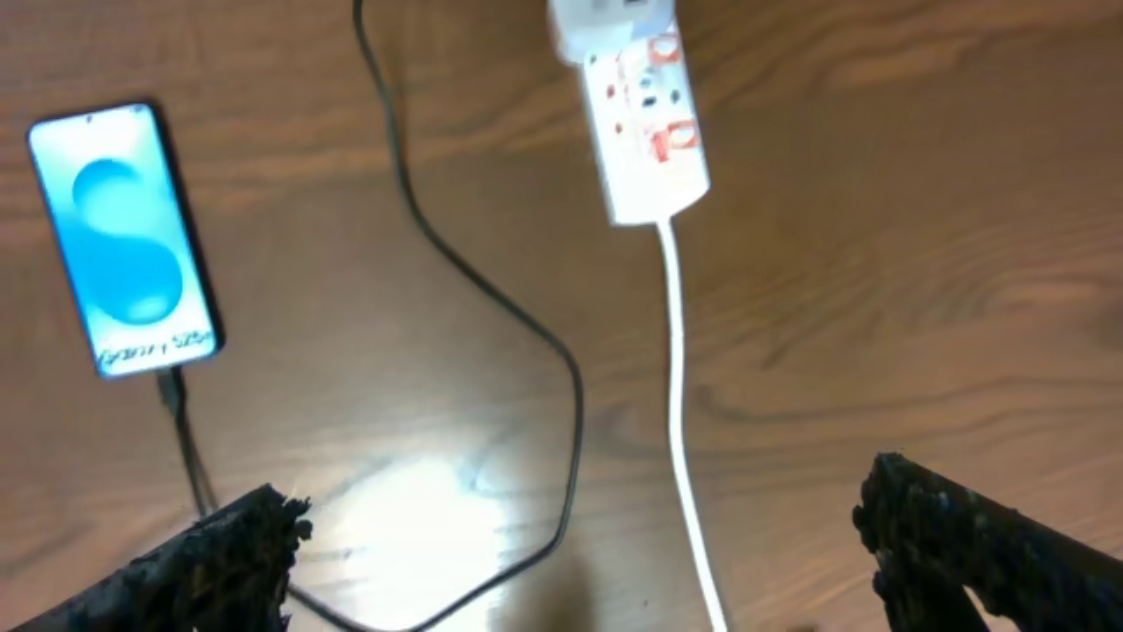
How long do you think the phone at column 99, row 150 is?
[A] 34 centimetres
[B] 16 centimetres
[B] 16 centimetres
Edge to edge, how wide is the phone at column 99, row 150?
[A] 17 centimetres
[B] 5 centimetres
[C] 11 centimetres
[D] 8 centimetres
[D] 8 centimetres
